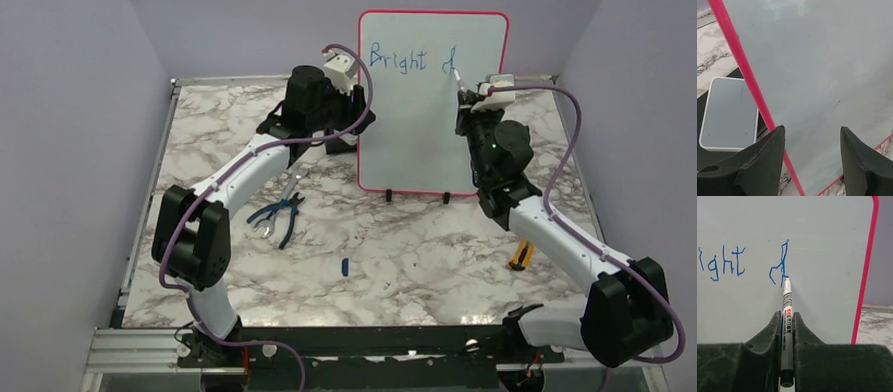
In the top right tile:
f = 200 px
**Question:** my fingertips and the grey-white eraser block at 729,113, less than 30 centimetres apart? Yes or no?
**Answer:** Yes.

